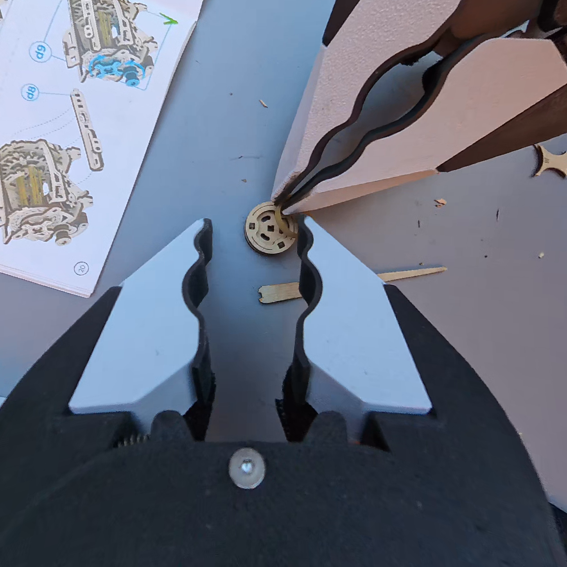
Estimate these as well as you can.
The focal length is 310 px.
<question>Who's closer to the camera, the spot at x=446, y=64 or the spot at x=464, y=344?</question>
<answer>The nearer one is the spot at x=446, y=64.</answer>
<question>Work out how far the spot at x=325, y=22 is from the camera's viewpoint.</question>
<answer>Around 16.7 cm.</answer>
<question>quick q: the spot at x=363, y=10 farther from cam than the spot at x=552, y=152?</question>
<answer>no</answer>
